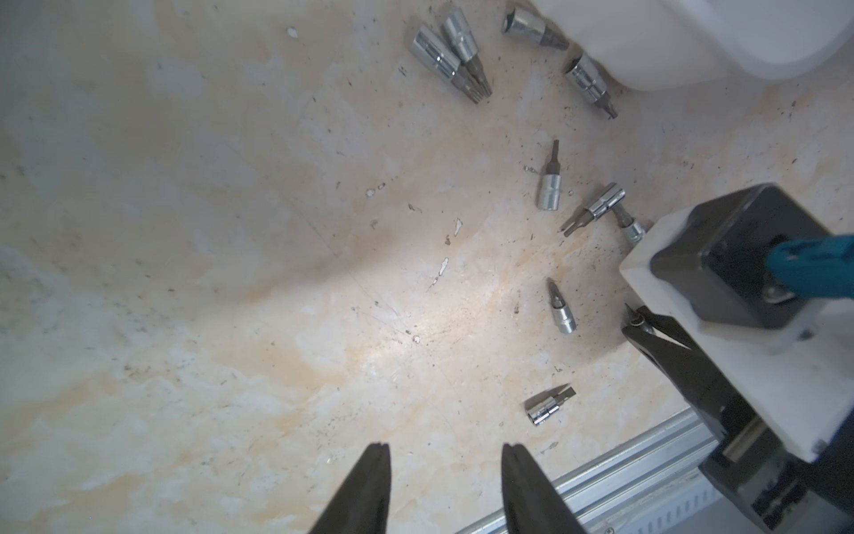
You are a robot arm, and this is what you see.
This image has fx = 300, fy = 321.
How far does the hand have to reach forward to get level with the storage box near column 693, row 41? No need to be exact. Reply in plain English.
The remaining forward travel before the fingers are even with the storage box near column 693, row 41 is 6 centimetres.
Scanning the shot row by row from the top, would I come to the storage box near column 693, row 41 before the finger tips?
Yes.
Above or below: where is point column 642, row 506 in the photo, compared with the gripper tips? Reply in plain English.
In the photo, point column 642, row 506 is below the gripper tips.
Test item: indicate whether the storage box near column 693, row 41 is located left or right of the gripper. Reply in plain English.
The side of the gripper that the storage box near column 693, row 41 is on is the right.
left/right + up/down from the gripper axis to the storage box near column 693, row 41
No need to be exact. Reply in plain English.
In gripper coordinates, pointing the fingers straight at the storage box near column 693, row 41 calls for a shift of 9 centimetres right and 11 centimetres up.
